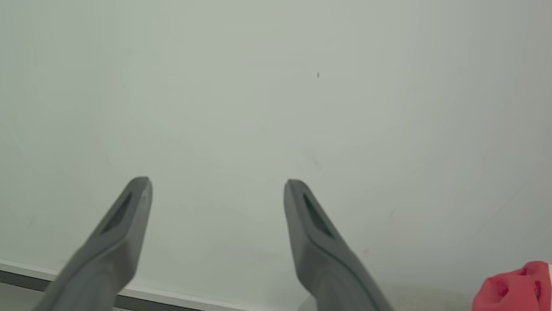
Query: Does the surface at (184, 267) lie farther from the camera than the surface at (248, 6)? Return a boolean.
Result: true
